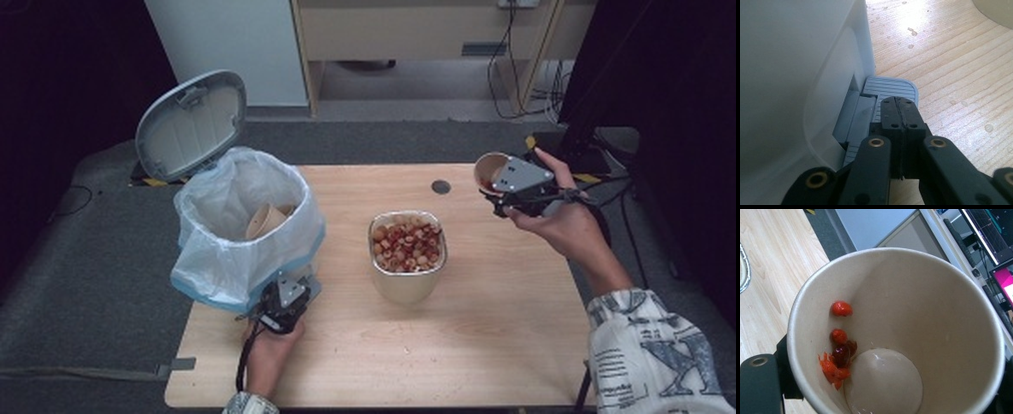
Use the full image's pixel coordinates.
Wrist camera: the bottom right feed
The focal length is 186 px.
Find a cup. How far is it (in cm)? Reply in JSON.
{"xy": [922, 307], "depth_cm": 10.9}
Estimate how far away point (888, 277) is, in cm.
10.5
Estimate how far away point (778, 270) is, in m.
0.36
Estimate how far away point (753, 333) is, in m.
0.28
